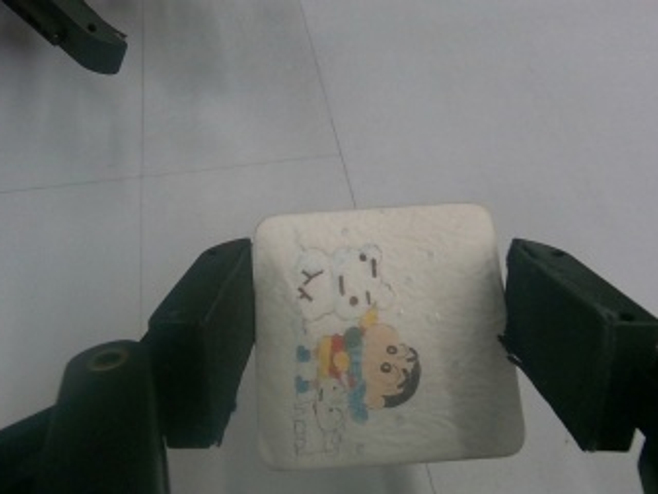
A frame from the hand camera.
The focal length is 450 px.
Input: In terms of distance from the camera, does the small white square eraser at (x=385, y=334) exceed the spot at pixel (x=603, y=173)? Reply YES or NO.
Output: NO
Input: What's the camera's distance to the spot at pixel (x=330, y=29)?
Output: 10.2 inches
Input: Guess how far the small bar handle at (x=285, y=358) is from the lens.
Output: Not visible
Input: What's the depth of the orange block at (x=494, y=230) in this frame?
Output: Not in this picture
